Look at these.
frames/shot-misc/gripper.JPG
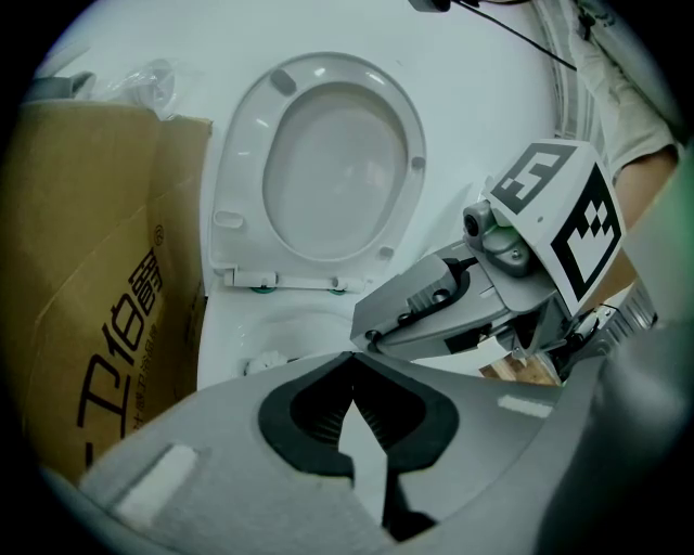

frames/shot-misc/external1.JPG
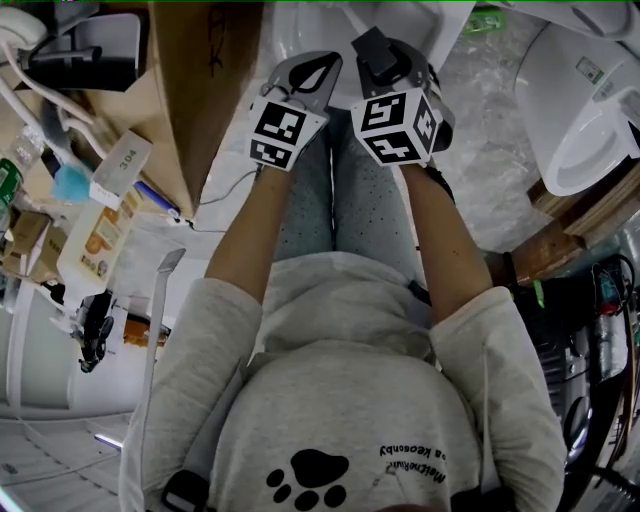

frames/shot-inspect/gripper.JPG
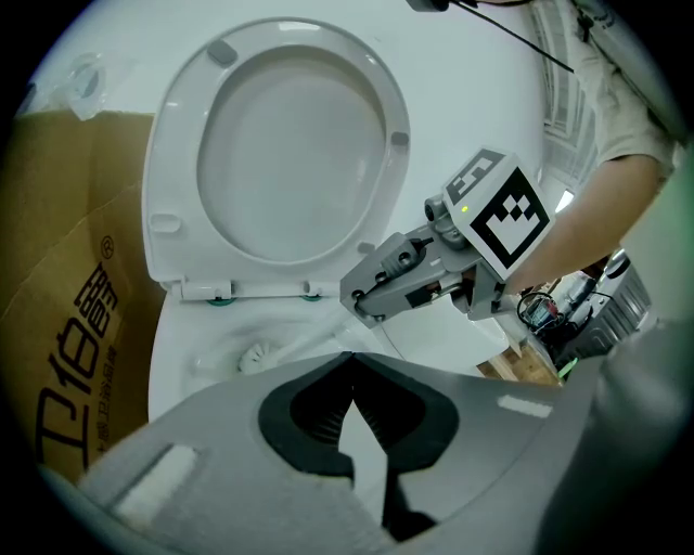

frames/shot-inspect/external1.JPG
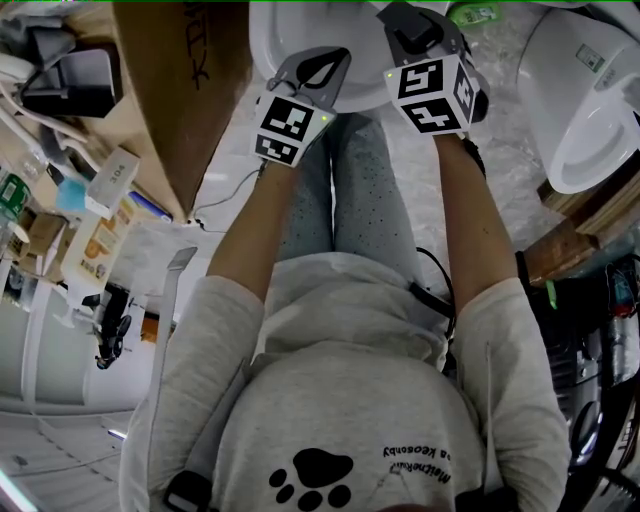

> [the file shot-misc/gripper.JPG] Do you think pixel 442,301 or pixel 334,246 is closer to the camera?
Pixel 442,301
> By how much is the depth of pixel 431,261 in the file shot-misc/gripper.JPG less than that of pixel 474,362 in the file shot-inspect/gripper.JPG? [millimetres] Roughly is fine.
455 mm
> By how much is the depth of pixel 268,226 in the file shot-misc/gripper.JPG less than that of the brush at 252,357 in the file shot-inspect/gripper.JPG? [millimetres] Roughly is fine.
47 mm
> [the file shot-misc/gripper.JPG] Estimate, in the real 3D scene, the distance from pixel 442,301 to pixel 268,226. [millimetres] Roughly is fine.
235 mm
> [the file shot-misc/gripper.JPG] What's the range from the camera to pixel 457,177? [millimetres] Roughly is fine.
627 mm
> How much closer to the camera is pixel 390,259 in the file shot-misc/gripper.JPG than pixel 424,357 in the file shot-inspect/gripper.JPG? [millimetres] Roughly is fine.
355 mm
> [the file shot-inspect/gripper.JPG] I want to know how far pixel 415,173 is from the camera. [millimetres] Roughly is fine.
557 mm
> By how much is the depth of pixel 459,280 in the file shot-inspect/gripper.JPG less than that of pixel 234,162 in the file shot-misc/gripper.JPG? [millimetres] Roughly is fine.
31 mm
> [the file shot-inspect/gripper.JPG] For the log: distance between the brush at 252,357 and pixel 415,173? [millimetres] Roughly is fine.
769 mm
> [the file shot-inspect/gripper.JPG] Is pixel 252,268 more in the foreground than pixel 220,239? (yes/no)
No
